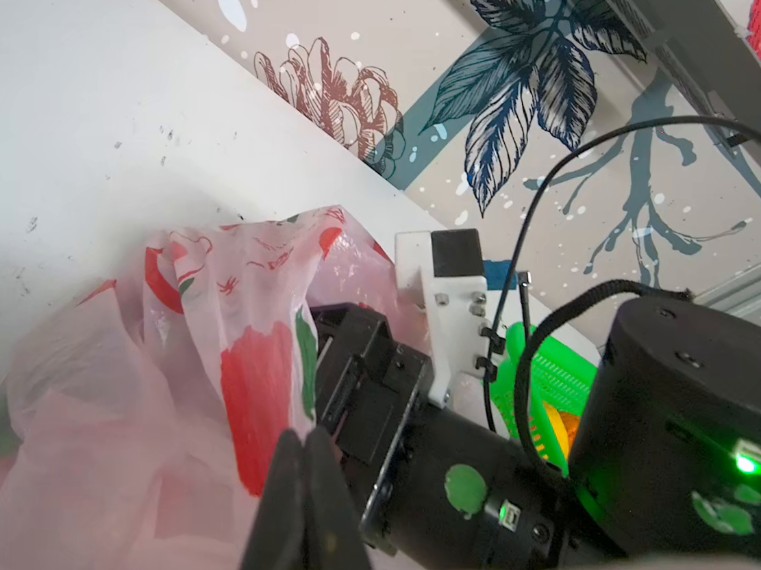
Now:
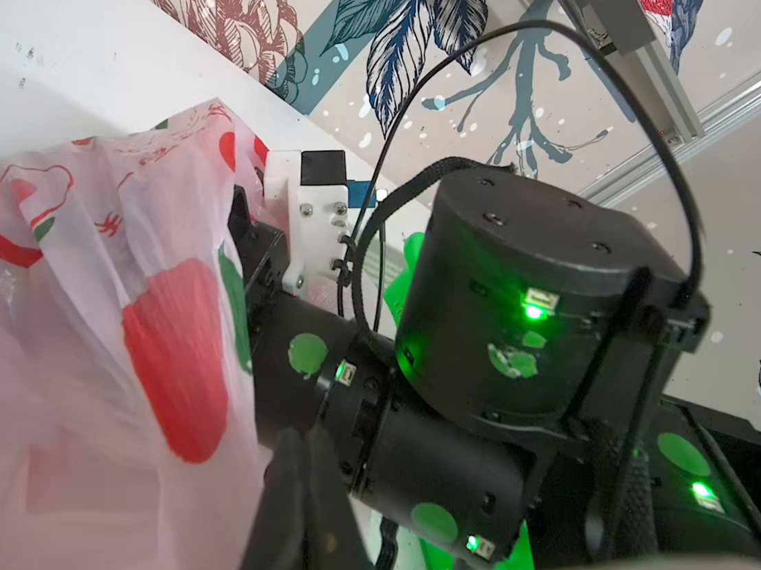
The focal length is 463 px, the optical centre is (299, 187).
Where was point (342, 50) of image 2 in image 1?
[440, 129]
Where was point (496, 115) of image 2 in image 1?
[608, 199]
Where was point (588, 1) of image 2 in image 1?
[713, 87]
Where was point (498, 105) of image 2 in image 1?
[611, 188]
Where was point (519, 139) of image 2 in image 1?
[635, 225]
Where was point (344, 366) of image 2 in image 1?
moved
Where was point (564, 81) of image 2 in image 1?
[688, 166]
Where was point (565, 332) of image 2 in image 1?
moved
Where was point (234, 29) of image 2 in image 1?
[338, 109]
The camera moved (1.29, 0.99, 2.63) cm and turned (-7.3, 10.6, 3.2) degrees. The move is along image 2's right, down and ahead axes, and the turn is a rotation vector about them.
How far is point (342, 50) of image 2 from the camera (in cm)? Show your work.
In image 1: (440, 129)
Lens distortion: small, but non-square pixels can throw off triangulation
Depth ≈ 67.5 cm
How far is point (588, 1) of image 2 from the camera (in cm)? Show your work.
In image 1: (713, 87)
Lens distortion: small, but non-square pixels can throw off triangulation
Depth ≈ 49.2 cm
